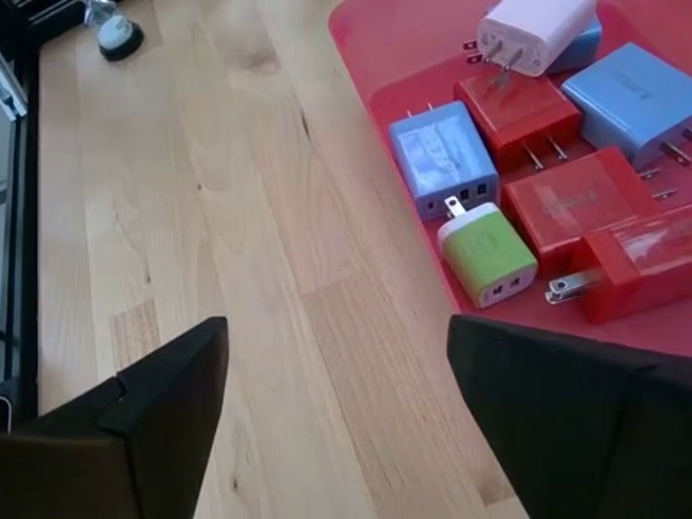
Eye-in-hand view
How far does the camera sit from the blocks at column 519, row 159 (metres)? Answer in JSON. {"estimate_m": 0.266}
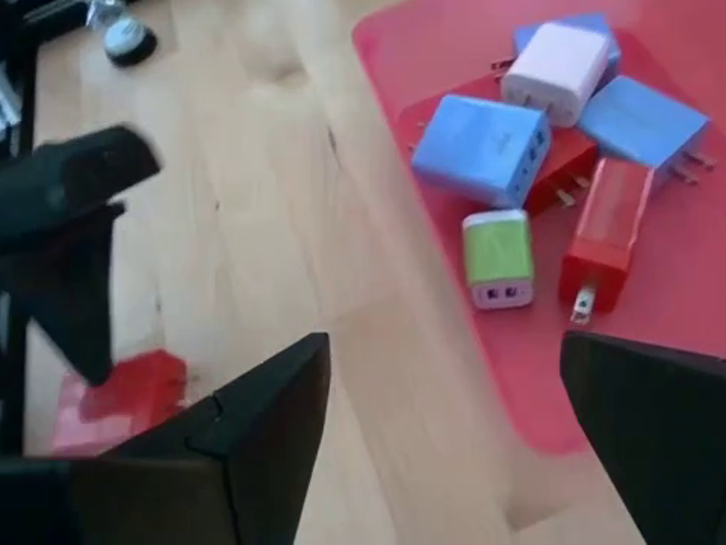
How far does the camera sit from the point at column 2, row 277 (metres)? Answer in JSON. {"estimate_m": 0.189}
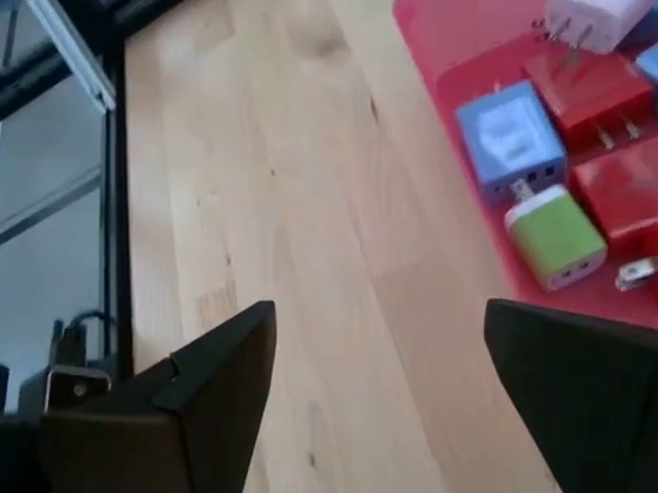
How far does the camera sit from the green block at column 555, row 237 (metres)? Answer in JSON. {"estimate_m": 0.204}
